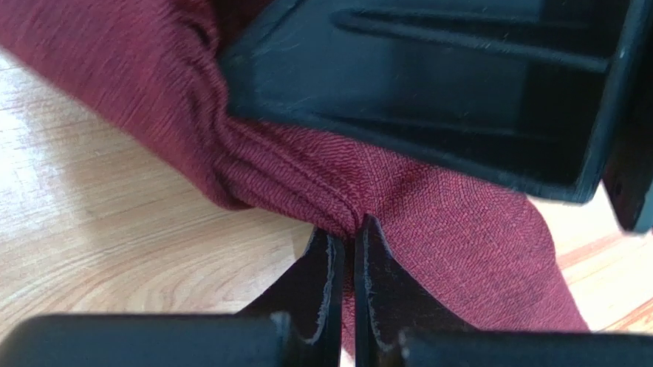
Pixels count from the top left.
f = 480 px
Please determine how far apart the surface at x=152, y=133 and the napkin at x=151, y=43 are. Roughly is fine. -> 21 millimeters
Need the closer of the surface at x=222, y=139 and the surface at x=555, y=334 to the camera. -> The surface at x=555, y=334
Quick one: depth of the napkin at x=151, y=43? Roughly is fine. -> 103 millimeters
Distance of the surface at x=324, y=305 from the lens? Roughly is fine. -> 84 millimeters
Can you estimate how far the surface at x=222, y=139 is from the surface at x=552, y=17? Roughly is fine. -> 77 millimeters
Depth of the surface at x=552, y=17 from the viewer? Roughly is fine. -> 78 millimeters
